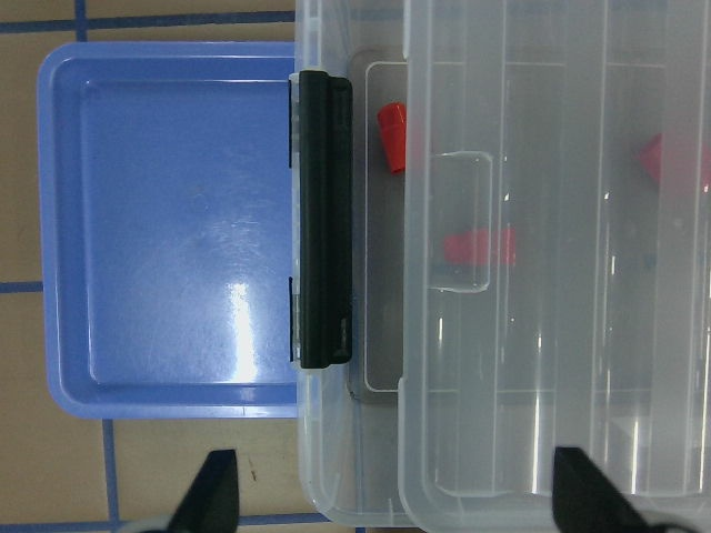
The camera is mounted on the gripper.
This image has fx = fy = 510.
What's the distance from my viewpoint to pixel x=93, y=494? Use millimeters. 494 mm
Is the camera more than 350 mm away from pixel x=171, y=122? yes
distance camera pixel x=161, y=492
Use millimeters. 495 mm
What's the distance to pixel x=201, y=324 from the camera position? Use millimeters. 483 mm
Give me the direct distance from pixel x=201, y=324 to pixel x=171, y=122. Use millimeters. 189 mm
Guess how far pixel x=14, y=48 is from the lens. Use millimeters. 467 mm
